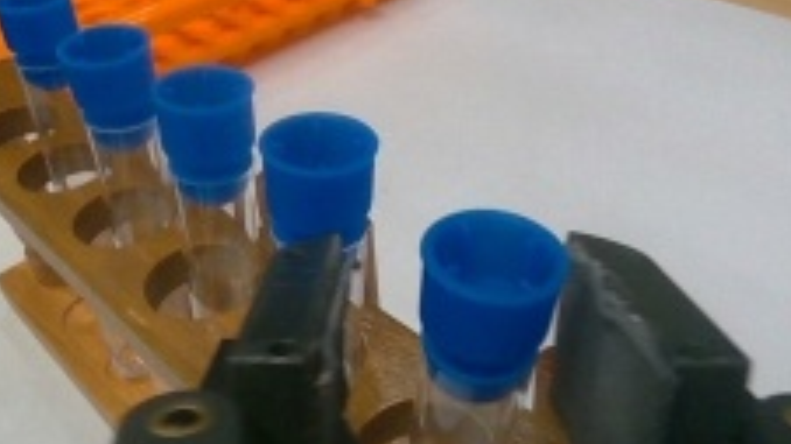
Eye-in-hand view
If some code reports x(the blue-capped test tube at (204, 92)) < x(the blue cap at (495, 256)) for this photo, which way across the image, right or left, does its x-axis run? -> right
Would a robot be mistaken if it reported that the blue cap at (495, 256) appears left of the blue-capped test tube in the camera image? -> yes
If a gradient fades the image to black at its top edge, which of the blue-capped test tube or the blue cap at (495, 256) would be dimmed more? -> the blue-capped test tube
